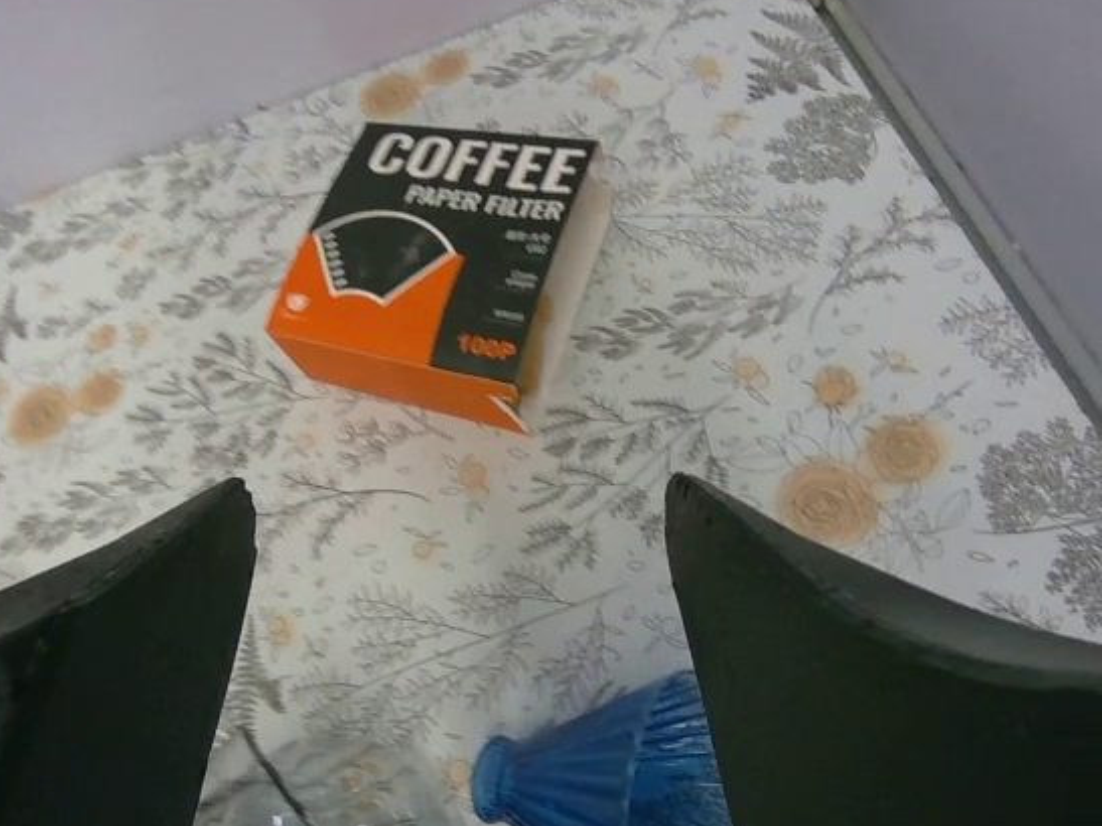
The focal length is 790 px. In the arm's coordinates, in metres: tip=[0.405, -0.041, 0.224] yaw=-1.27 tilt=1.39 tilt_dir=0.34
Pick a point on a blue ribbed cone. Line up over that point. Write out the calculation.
Blue ribbed cone: at (651, 806)
Where the gripper would land: (590, 684)
Error right in the picture ≈ 0.020 m
Error up in the picture ≈ -0.047 m
Picture right, in the arm's axes = (cos(yaw), sin(yaw)) = (cos(-1.27), sin(-1.27)) = (0.296, -0.955)
Picture up, in the arm's axes = (-sin(yaw), cos(yaw)) = (0.955, 0.296)
Move = error right * picture right + error up * picture up = 0.020 * (0.296, -0.955) + (-0.047) * (0.955, 0.296) = (-0.039, -0.033) m
Goal = tip + move = (0.405, -0.041) + (-0.039, -0.033) = (0.366, -0.074) m
Length of the move = sqrt((-0.039)^2 + (-0.033)^2) = 0.051 m
Already lined up (within 0.02 m)? 0.051 >= 0.02, so no
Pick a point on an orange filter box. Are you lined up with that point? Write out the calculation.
Orange filter box: at (438, 279)
Where the gripper would land: (590, 684)
Error right in the picture ≈ -0.046 m
Error up in the picture ≈ 0.166 m
Picture right, in the arm's axes = (cos(yaw), sin(yaw)) = (cos(-1.27), sin(-1.27)) = (0.296, -0.955)
Picture up, in the arm's axes = (-sin(yaw), cos(yaw)) = (0.955, 0.296)
Move = error right * picture right + error up * picture up = -0.046 * (0.296, -0.955) + 0.166 * (0.955, 0.296) = (0.145, 0.093) m
Goal = tip + move = (0.405, -0.041) + (0.145, 0.093) = (0.550, 0.052) m
Length of the move = sqrt(0.145^2 + 0.093^2) = 0.172 m
Lined up (within 0.02 m)? 0.172 >= 0.02, so no
